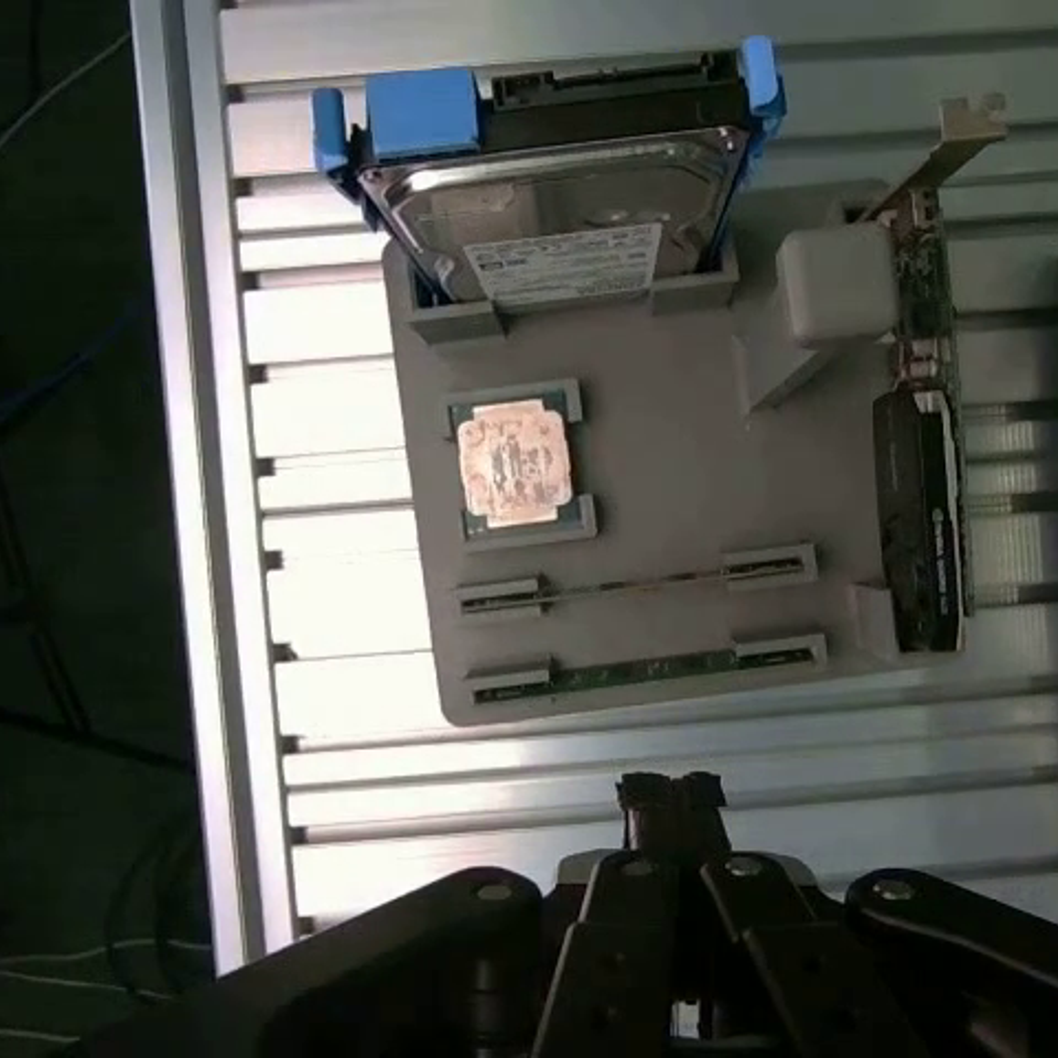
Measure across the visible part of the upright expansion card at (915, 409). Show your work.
Real size: about 17.1 cm
Opposite edges: (899, 642), (935, 147)
Size in the image = sqrt((935 - 899)^2 + (642 - 147)^2) = 496 px
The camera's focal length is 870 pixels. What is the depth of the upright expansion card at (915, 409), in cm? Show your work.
Distance from the camera = focal length * real size / size in the image = 870 * 17.1 / 496 = 30.0 cm
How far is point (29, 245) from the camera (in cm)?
117.6
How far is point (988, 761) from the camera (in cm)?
37.3
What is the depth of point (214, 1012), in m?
0.077
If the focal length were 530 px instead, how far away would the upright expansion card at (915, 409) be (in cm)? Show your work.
Distance from the camera = focal length * real size / size in the image = 530 * 17.1 / 496 = 18.3 cm
